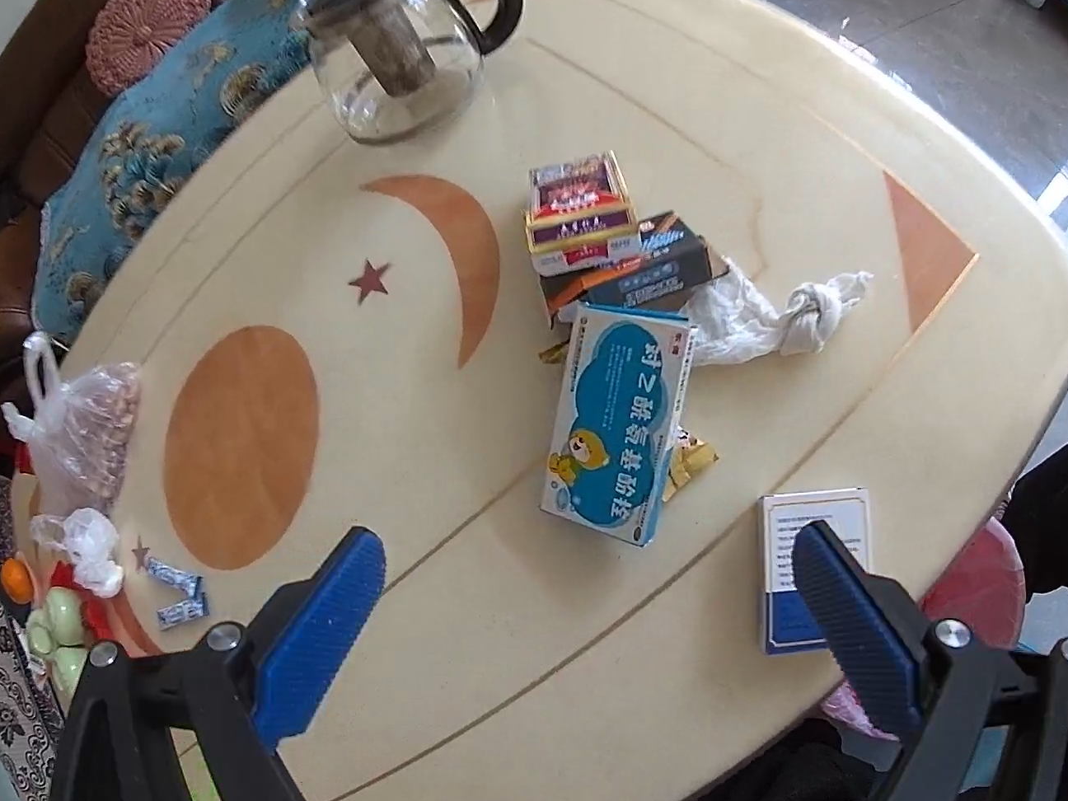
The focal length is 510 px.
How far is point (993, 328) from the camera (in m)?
0.269
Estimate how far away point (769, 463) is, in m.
0.272
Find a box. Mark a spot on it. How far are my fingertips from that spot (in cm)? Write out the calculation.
Where the fingertips would meet: pixel (592, 522), depth ~ 13.1 cm
Box: pixel (626, 363), depth ~ 23.9 cm
Forward = object depth - fingertip depth = 23.9 - 13.1 = 10.8 cm
Right of the fingertips ~ 1.6 cm
Down from the fingertips ~ -4.7 cm
Straight-line distance = sqrt(forward**2 + right**2 + down**2) = sqrt(10.8**2 + 1.6**2 + (-4.7)**2) = 11.9 cm
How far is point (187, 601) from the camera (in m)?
0.292
